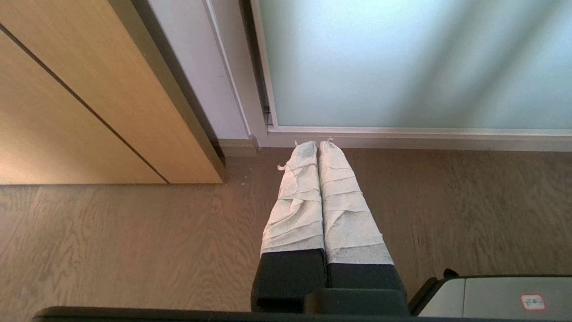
what is the distance from camera to point (418,140) minus the distance to point (198,72)
Report lengths in inches. 9.9 in
Find the depth of point (310,43). Report lengths in inches. 22.1 in
I need to know which of point (218,188) and point (156,31) is farther from the camera. point (218,188)
Work out how far point (218,188) is from point (198,72). Report lengths in inches. 13.9 in
is the camera less than 10 in away from point (90,276)
Return a boolean. false
